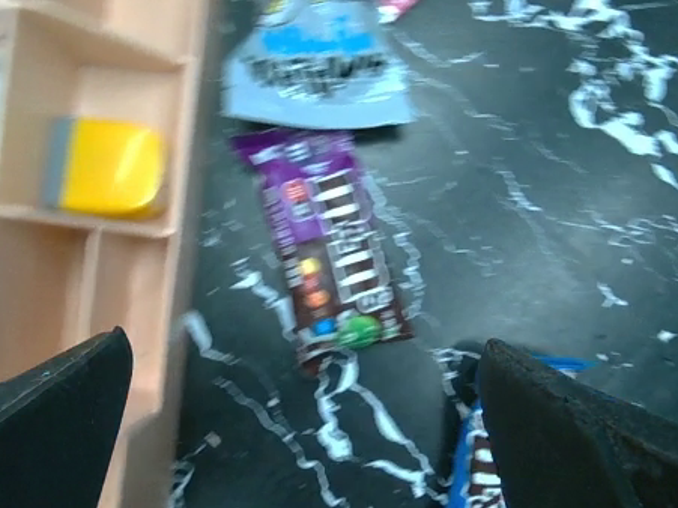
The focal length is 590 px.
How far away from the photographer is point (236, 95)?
0.278 meters

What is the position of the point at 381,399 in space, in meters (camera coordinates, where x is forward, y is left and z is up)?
(0.304, -0.022, -0.075)

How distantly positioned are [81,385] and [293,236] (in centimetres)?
17.4

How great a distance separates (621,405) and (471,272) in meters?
0.208

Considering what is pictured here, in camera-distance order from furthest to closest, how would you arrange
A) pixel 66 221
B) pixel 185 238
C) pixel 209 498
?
pixel 209 498 → pixel 185 238 → pixel 66 221

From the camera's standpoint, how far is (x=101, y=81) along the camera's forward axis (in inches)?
11.15

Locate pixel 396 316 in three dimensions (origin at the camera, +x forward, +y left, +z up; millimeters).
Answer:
(297, -28, -31)

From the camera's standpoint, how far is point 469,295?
30.7 centimetres

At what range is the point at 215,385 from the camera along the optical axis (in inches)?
11.91

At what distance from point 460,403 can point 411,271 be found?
0.073 meters

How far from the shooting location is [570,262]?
309 millimetres

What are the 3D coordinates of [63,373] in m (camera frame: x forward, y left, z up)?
(0.109, 0.052, -0.023)

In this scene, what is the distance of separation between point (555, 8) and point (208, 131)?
0.627 feet

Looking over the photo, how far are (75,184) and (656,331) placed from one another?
292mm

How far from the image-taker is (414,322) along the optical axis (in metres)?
0.306

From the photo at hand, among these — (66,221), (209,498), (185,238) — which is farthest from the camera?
(209,498)

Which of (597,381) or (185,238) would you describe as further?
(597,381)

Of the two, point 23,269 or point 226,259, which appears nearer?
point 23,269

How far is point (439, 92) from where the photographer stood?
0.312 m

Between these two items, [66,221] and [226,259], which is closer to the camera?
[66,221]

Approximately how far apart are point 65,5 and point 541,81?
0.769 ft

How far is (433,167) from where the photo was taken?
0.310 meters

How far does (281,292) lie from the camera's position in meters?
0.305
